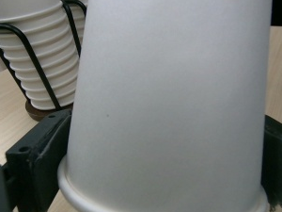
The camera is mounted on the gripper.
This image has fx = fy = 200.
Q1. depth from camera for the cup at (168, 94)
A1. 55 mm

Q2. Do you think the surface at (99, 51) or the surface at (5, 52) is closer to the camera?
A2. the surface at (99, 51)

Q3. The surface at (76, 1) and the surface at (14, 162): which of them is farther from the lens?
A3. the surface at (76, 1)

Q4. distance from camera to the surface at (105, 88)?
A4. 61 mm

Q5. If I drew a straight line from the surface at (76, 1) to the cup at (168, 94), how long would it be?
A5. 265 mm

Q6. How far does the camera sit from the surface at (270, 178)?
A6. 75 mm

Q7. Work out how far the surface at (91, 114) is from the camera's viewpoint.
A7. 64 mm

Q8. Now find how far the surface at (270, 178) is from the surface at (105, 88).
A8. 67 mm

